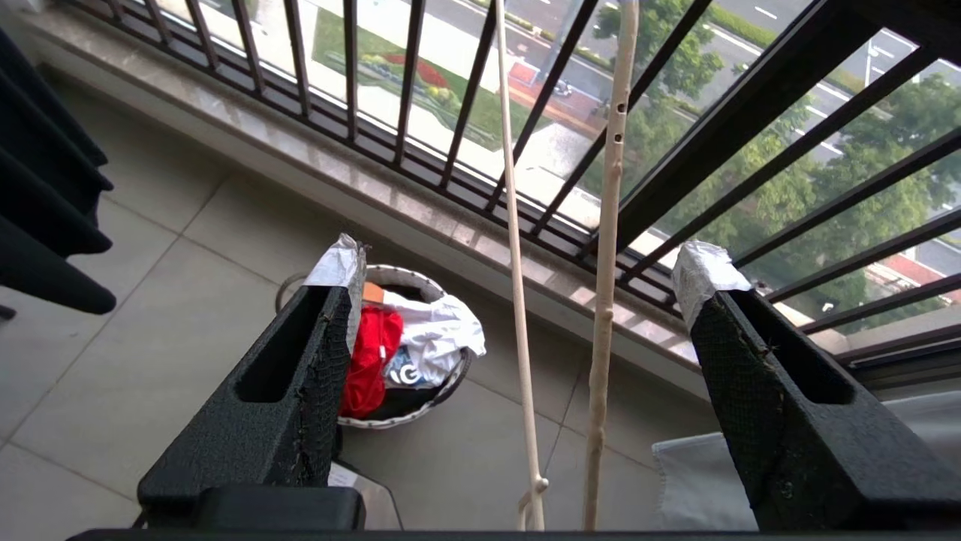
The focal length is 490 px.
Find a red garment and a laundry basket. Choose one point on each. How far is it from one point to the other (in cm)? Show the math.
Red garment: pixel (367, 360), depth: about 91.7 cm
Laundry basket: pixel (387, 424), depth: about 95.5 cm
Gap in the image plane: about 13.5 cm
Depth gap = 95.5 - 91.7 = 3.8 cm
Straight-line distance = sqrt(gap in the image plane^2 + depth gap^2) = sqrt(13.5^2 + 3.8^2) = 14.0 cm
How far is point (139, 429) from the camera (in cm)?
117.5
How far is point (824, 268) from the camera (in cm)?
93.3
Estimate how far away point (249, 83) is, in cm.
116.7
